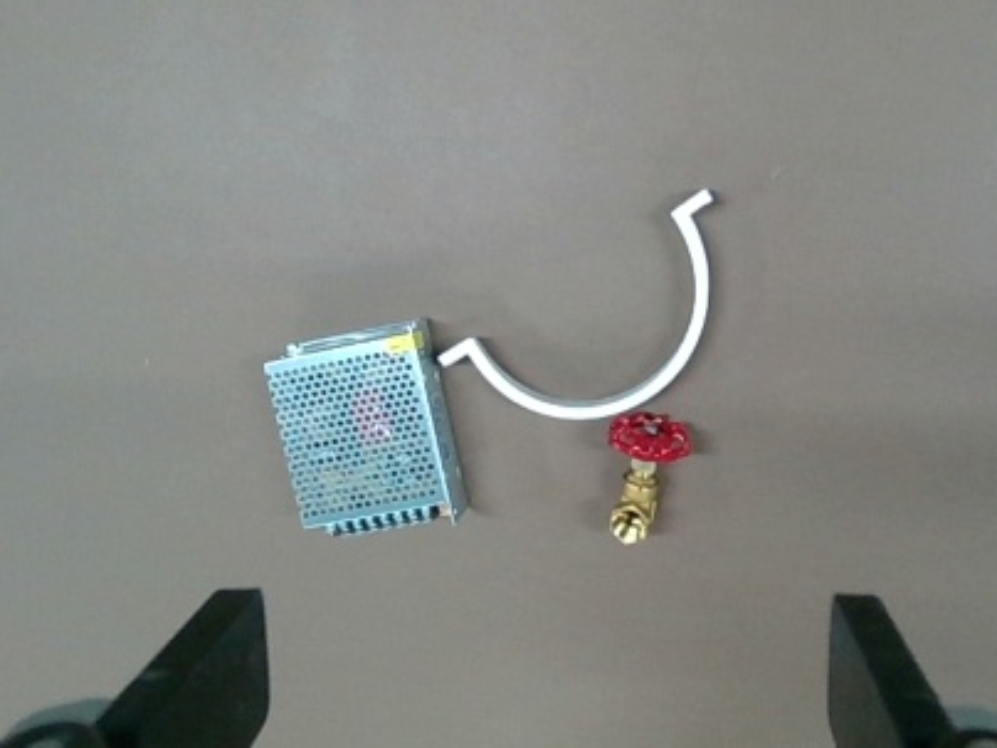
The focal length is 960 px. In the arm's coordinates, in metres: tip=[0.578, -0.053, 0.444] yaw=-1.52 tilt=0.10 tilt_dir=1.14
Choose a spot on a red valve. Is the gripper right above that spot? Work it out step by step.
Red valve: at (645, 435)
Where the gripper would land: (656, 352)
Offset right in the image ≈ -0.006 m
Offset up in the image ≈ -0.048 m
Image right, in the arm's axes = (cos(yaw), sin(yaw)) = (cos(-1.52), sin(-1.52)) = (0.051, -0.999)
Image up, in the arm's axes = (-sin(yaw), cos(yaw)) = (0.999, 0.051)
Move = offset right × image right + offset up × image up = -0.006 × (0.051, -0.999) + (-0.048) × (0.999, 0.051) = (-0.048, 0.004) m
New position = tip + move = (0.578, -0.053) + (-0.048, 0.004) = (0.530, -0.049) m
Length of the move = √((-0.048)² + 0.004²) = 0.048 m
Lined up (within 0.02 m)? 0.048 ≥ 0.02, so no
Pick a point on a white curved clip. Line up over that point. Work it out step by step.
White curved clip: at (576, 411)
Where the gripper would land: (656, 352)
Offset right in the image ≈ -0.051 m
Offset up in the image ≈ -0.034 m
Image right, in the arm's axes = (cos(yaw), sin(yaw)) = (cos(-1.52), sin(-1.52)) = (0.051, -0.999)
Image up, in the arm's axes = (-sin(yaw), cos(yaw)) = (0.999, 0.051)
Move = offset right × image right + offset up × image up = -0.051 × (0.051, -0.999) + (-0.034) × (0.999, 0.051) = (-0.037, 0.049) m
New position = tip + move = (0.578, -0.053) + (-0.037, 0.049) = (0.541, -0.004) m
Length of the move = √((-0.037)² + 0.049²) = 0.061 m
Lined up already (within 0.02 m)? 0.061 ≥ 0.02, so no
